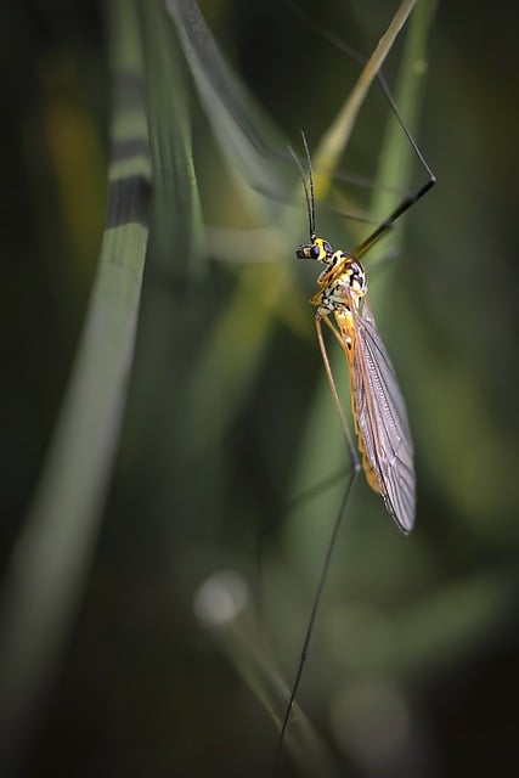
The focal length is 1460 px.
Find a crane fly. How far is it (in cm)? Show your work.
Position in the image: (362, 370)
Edges: (275, 759), (382, 78)
Span in pixels = sqrt((382 - 275)^2 + (759 - 78)^2) = 689 px
Actual span ≈ 3.9 cm
Distance = focal length * actual span / span in pixels = 1460 * 3.9 / 689 = 8.3 cm
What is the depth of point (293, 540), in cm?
9.7
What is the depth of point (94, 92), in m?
0.09
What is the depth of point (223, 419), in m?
0.09
